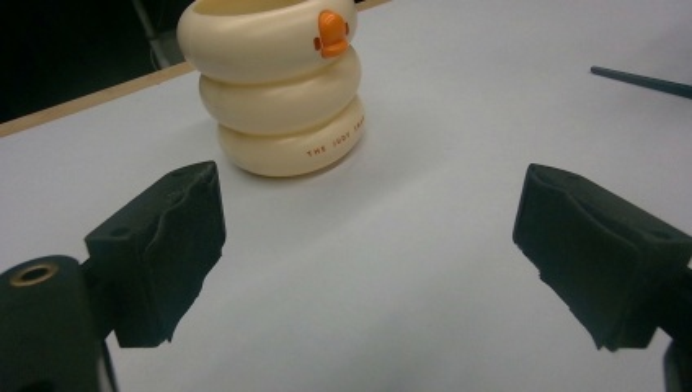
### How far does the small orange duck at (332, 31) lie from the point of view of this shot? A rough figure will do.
0.18 meters or so.

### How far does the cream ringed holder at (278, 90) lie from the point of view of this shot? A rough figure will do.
0.19 meters or so.

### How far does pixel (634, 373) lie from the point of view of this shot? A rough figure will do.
0.13 meters or so.

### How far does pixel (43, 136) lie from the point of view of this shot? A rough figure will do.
0.31 meters or so.

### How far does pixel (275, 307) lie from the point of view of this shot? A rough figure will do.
0.16 meters or so.

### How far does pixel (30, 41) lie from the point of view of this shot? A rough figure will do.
1.20 meters or so.

